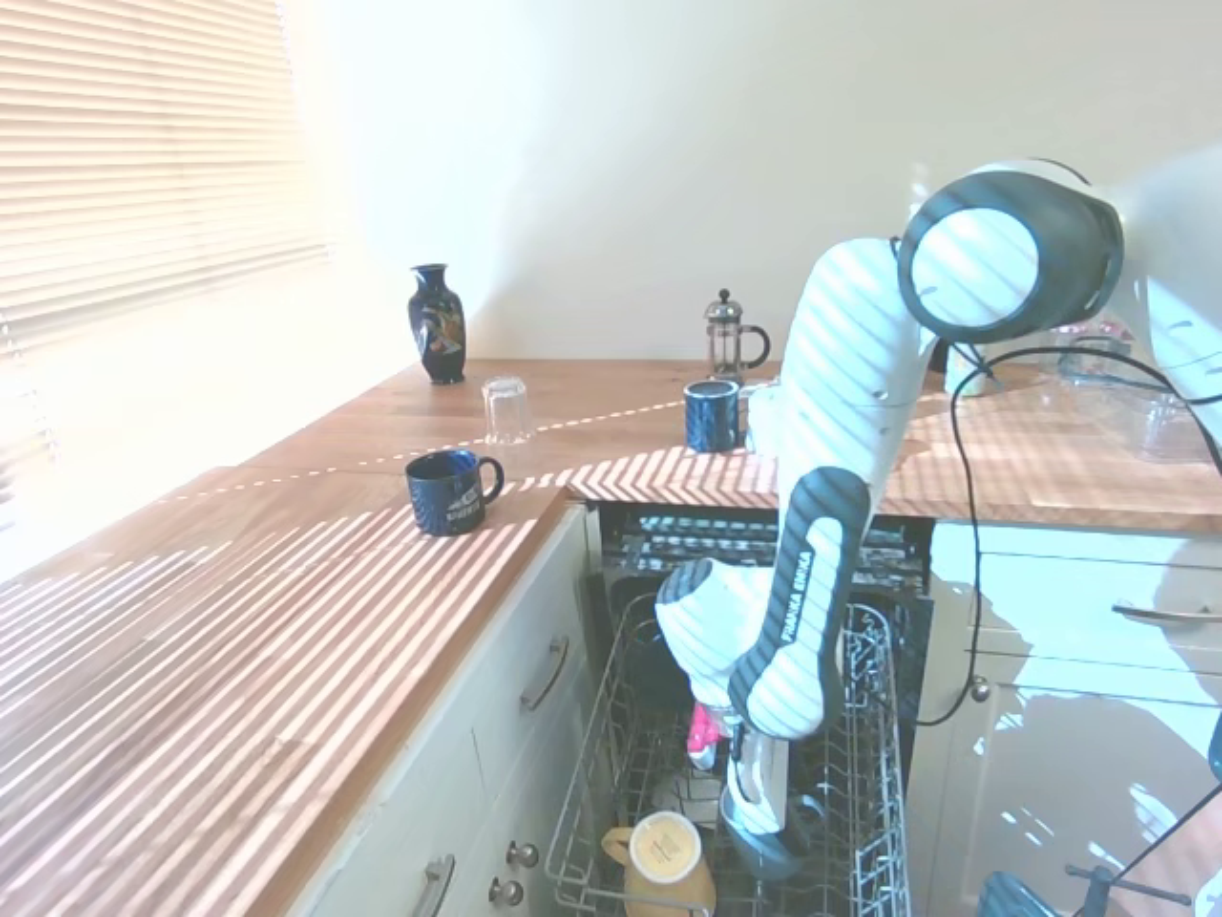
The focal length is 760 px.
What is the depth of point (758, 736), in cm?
77.7
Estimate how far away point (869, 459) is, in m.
0.600
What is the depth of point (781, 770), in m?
0.801
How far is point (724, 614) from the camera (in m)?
0.741
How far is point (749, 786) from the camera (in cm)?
73.7
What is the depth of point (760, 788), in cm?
73.6
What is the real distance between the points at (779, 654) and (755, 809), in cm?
20.6
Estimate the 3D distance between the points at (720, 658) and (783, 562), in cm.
16.7
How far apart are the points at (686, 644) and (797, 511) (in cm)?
21.1
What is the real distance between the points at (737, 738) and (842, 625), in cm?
20.9
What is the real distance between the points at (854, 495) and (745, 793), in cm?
33.3
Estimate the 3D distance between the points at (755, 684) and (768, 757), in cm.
18.3
